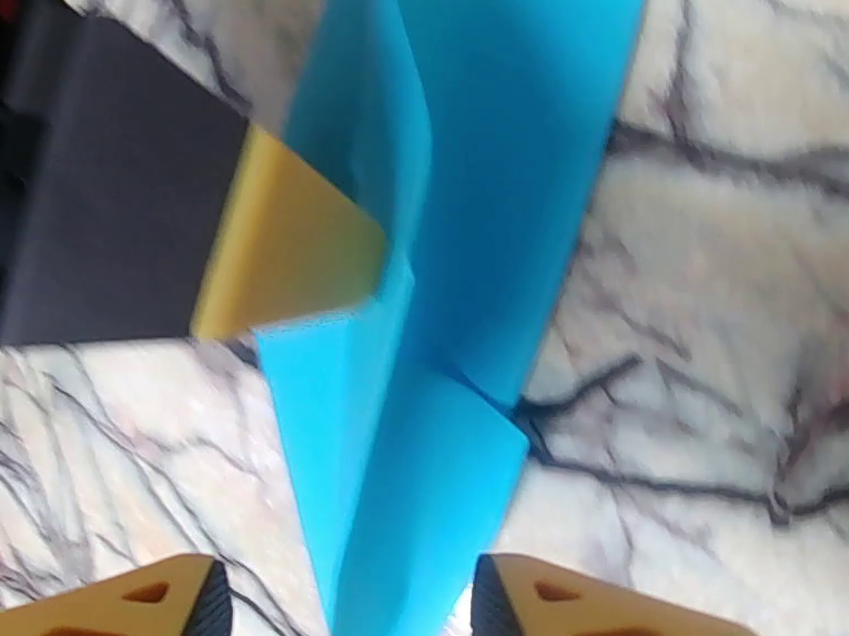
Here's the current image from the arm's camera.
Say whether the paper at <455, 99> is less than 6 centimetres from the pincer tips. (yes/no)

no

